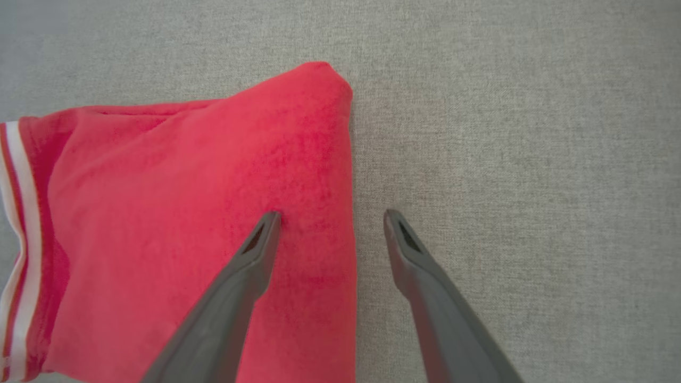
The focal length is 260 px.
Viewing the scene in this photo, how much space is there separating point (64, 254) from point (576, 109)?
0.970 ft

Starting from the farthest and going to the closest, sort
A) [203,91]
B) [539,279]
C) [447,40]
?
[203,91]
[447,40]
[539,279]

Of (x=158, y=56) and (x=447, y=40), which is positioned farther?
(x=158, y=56)

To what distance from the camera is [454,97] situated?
0.137 metres

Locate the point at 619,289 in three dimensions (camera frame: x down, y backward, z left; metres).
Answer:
(0.037, -0.116, -0.130)

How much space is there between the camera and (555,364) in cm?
11.9

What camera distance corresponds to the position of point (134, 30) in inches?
7.57

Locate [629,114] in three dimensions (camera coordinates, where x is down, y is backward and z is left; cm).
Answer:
(-4.8, -12.2, -14.3)

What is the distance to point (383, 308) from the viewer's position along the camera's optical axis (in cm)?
13.5

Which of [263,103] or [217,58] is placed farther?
[217,58]

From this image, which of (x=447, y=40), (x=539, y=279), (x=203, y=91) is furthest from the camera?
(x=203, y=91)

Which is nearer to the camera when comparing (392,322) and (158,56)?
(392,322)

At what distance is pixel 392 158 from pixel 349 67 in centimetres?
6.1

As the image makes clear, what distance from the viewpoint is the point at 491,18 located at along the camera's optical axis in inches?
5.53

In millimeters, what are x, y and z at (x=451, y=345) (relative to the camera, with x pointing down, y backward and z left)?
(31, -60, -26)

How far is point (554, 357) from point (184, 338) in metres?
0.155

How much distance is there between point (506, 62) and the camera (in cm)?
13.5

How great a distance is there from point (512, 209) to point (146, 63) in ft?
0.836

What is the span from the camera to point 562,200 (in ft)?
0.404

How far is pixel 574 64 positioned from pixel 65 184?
28.9 cm

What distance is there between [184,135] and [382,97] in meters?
0.111

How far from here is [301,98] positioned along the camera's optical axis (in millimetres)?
119

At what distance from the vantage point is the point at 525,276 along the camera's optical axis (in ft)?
0.405
